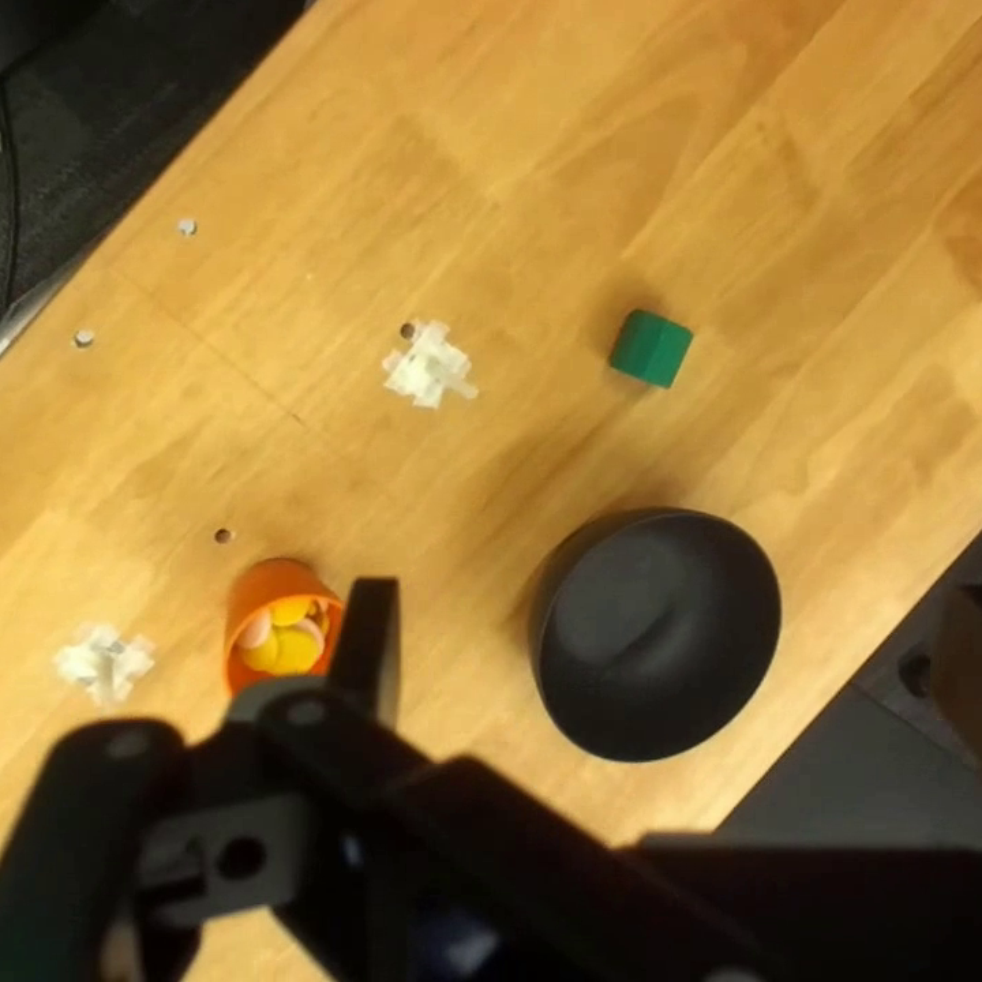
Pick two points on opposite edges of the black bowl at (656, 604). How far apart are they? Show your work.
Physical size ≈ 16.2 cm
Opposite edges: (656, 509), (656, 759)
Size in pixels = 759 − 509 = 250 px
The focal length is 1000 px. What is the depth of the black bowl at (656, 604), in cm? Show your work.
Distance from the camera = focal length × physical size ÷ size in pixels = 1000 × 16.2 ÷ 250 = 64.8 cm
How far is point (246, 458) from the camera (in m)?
0.570
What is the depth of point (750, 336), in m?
0.651
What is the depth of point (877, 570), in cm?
74.4
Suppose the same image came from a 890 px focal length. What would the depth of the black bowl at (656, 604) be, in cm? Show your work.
Distance from the camera = focal length × physical size ÷ size in pixels = 890 × 16.2 ÷ 250 = 57.7 cm
